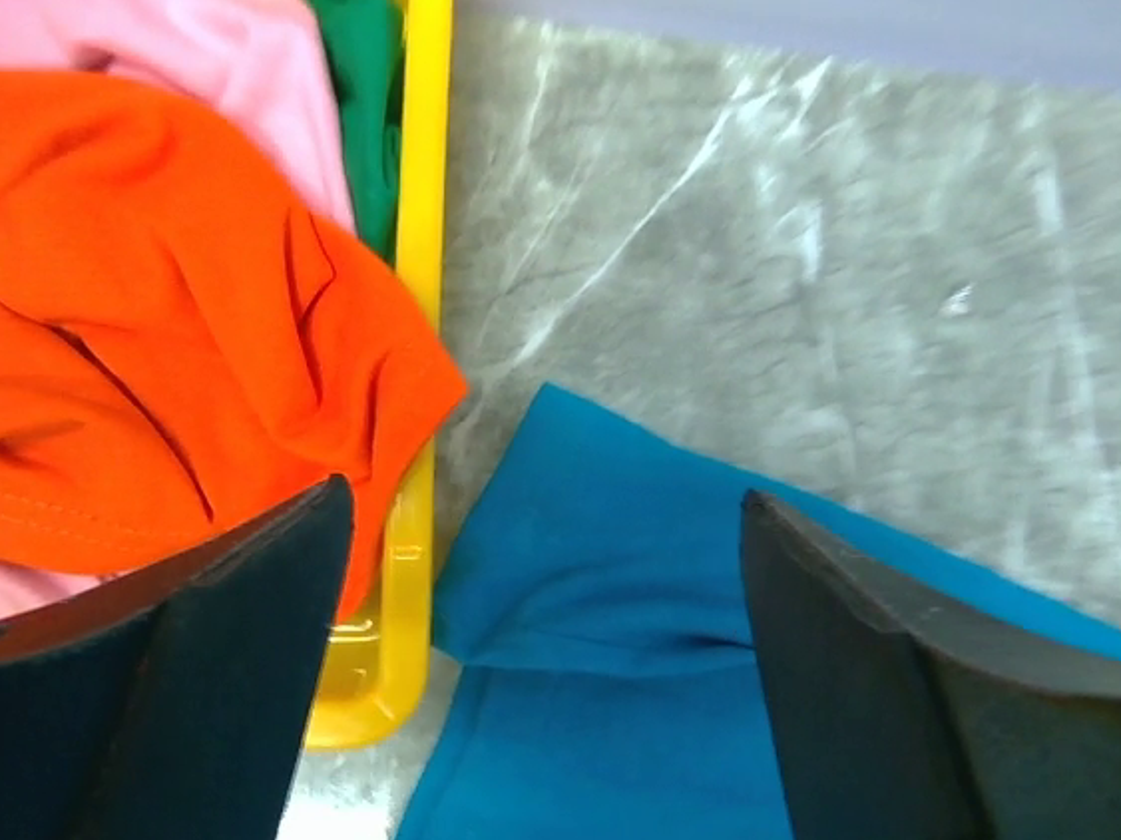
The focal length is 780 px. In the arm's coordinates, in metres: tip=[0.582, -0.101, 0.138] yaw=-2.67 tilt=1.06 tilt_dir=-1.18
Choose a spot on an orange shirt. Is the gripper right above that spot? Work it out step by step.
Orange shirt: at (172, 347)
Spot straight below the gripper: (509, 521)
Gap right in the picture ≈ -0.093 m
Gap up in the picture ≈ 0.042 m
Picture right, in the arm's axes = (cos(yaw), sin(yaw)) = (cos(-2.67), sin(-2.67)) = (-0.891, -0.454)
Picture up, in the arm's axes = (-sin(yaw), cos(yaw)) = (0.454, -0.891)
Move = gap right × picture right + gap up × picture up = -0.093 × (-0.891, -0.454) + 0.042 × (0.454, -0.891) = (0.102, 0.005) m
Goal = tip + move = (0.582, -0.101) + (0.102, 0.005) = (0.684, -0.096) m
Distance to move = √(0.102² + 0.005²) = 0.102 m
Lined up (within 0.02 m)? 0.102 ≥ 0.02, so no
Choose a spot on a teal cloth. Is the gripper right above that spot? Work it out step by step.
Teal cloth: at (606, 745)
Spot straight below the gripper: (509, 521)
Gap right in the picture ≈ 0.033 m
Gap up in the picture ≈ -0.071 m
Picture right, in the arm's axes = (cos(yaw), sin(yaw)) = (cos(-2.67), sin(-2.67)) = (-0.891, -0.454)
Picture up, in the arm's axes = (-sin(yaw), cos(yaw)) = (0.454, -0.891)
Move = gap right × picture right + gap up × picture up = 0.033 × (-0.891, -0.454) + (-0.071) × (0.454, -0.891) = (-0.062, 0.048) m
Goal = tip + move = (0.582, -0.101) + (-0.062, 0.048) = (0.520, -0.053) m
Distance to move = √((-0.062)² + 0.048²) = 0.078 m
Lined up (within 0.02 m)? 0.078 ≥ 0.02, so no
